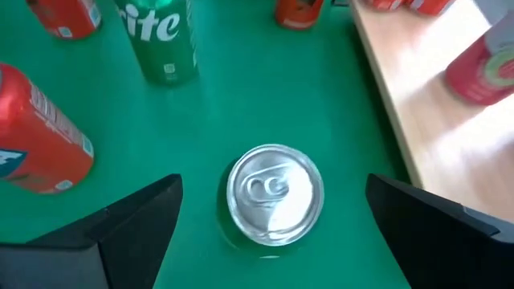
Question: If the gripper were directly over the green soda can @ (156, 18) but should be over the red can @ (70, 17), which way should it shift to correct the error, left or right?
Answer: left

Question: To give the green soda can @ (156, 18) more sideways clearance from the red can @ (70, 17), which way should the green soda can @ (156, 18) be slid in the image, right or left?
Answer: right

